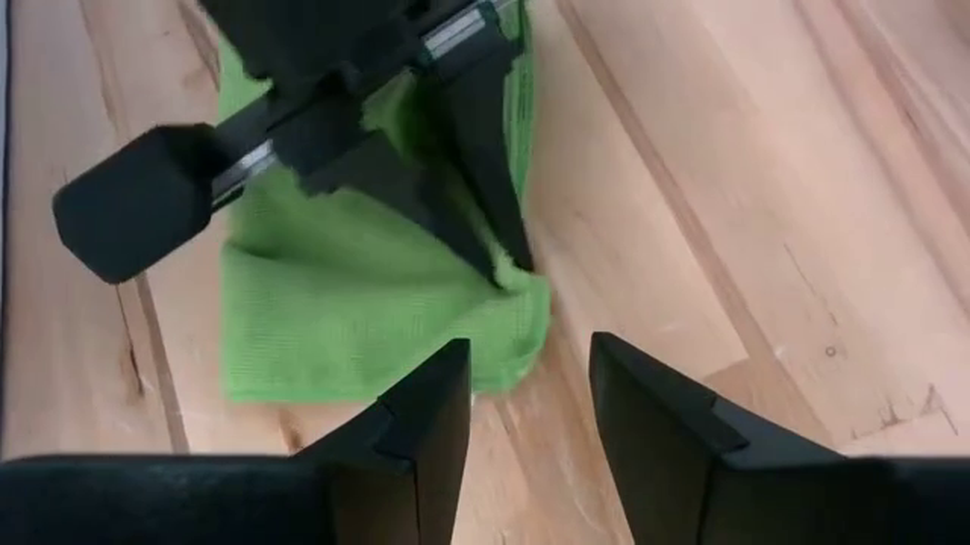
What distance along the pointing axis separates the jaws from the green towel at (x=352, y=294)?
8.5 centimetres
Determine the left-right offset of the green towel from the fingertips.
6.5 centimetres to the left
